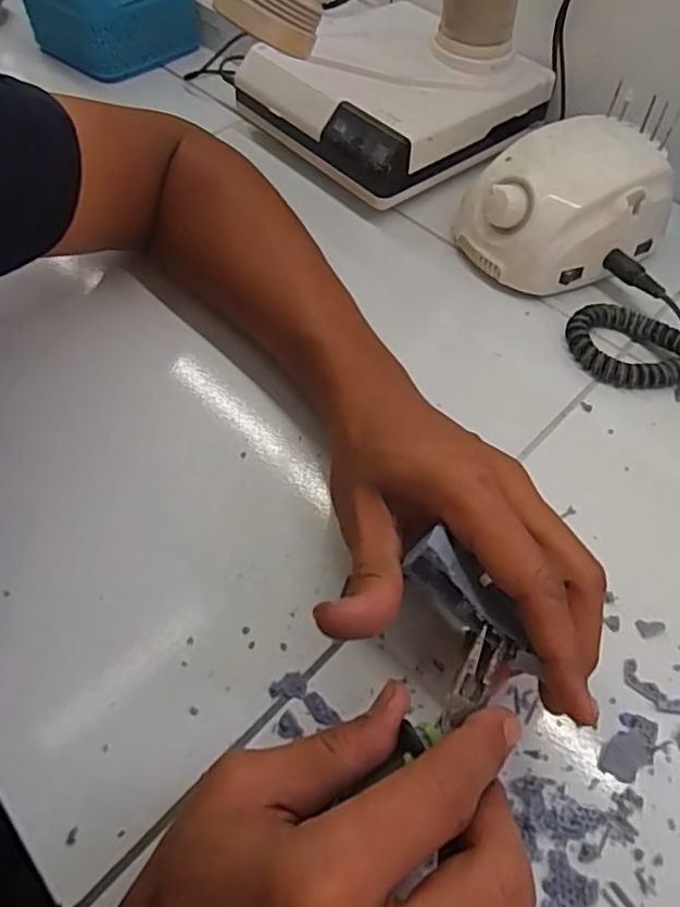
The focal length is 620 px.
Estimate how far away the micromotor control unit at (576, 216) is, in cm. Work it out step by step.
Endpoints: (458, 209), (672, 208)
Physical span ≈ 15.8 cm
Apparent span = √((672 - 458)² + (209 - 208)²) = 214 px
Distance from the camera = focal length · physical span / apparent span = 620 · 15.8 / 214 = 45.8 cm
